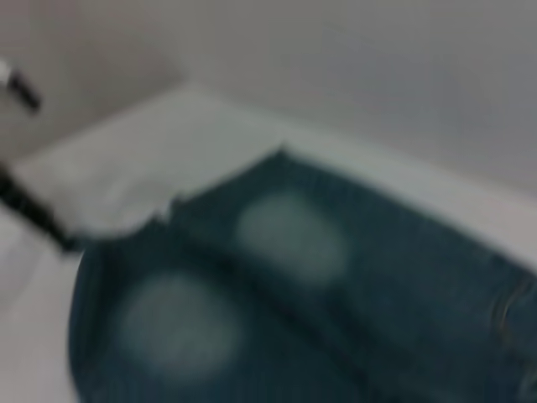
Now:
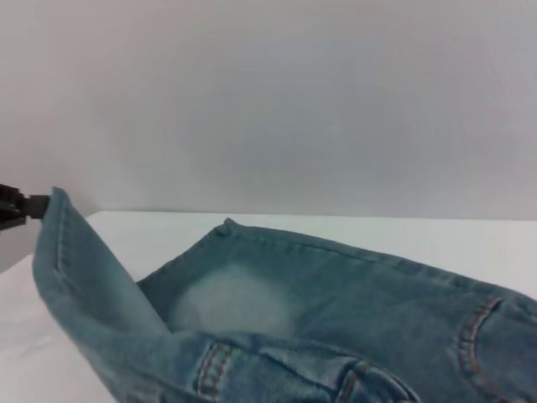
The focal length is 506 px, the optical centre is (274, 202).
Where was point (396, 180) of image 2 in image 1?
[471, 130]
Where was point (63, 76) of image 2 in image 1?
out of view
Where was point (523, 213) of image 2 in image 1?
out of view
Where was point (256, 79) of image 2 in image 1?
out of view
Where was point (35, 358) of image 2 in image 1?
[133, 201]
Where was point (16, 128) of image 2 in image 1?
out of view
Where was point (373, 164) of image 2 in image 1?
[455, 110]
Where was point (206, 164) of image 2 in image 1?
[299, 58]
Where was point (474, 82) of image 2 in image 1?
out of view
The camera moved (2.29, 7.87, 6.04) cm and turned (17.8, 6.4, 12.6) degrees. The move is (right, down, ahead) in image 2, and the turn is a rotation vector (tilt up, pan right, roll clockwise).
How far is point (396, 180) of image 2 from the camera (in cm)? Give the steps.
Match in image 1: (471, 130)
Lens distortion: small
Without the rotation = (471, 130) rotated by (-17.8, -6.4, -12.6) degrees = (405, 253)
Shift in y = 253 - 180 = 73 px
Pixels from centre = 253 - 202 = 51 px
Depth = (focal length × move down - pixels from centre × move ahead) / shift = (506 × 7.87 - 51 × 6.04) / 73 = (3982.22 - 308.04) / 73 = 3674.18 / 73 = 50.3 cm
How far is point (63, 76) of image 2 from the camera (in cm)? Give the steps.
Match in image 1: out of view, so can't triangulate
Depth ≈ 72.7 cm
